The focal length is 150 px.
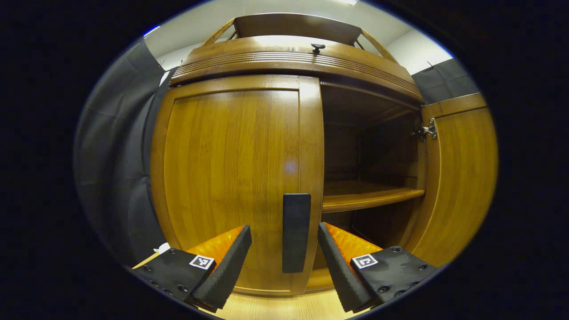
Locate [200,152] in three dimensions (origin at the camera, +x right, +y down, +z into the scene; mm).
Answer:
(-121, -15, 181)

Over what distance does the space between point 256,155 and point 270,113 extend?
0.069 metres

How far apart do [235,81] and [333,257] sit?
272mm

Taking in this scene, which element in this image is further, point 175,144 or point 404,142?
point 404,142

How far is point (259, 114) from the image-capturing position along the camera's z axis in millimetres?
186

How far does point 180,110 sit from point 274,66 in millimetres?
175

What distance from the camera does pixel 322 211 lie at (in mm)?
190

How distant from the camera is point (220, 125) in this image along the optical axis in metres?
0.183

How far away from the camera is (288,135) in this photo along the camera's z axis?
189 mm

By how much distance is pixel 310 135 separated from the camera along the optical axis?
189 mm

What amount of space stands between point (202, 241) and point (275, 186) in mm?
178

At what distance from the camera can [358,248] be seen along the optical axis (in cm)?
8.1

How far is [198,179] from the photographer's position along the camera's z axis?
7.15 inches

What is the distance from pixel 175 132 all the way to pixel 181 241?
0.744ft

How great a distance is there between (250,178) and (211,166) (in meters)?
0.059

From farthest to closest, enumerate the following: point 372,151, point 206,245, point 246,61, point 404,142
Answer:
point 372,151 → point 404,142 → point 246,61 → point 206,245

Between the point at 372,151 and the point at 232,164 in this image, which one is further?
the point at 372,151

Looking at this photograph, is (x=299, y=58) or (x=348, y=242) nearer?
(x=348, y=242)

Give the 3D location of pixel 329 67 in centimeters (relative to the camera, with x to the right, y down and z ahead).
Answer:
(7.7, -18.3, 18.2)

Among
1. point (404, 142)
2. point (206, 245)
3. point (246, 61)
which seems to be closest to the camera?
point (206, 245)

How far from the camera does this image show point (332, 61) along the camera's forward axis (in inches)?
7.21

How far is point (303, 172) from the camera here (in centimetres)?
18.9

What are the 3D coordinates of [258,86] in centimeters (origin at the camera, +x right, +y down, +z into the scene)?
(-3.9, -12.8, 18.3)
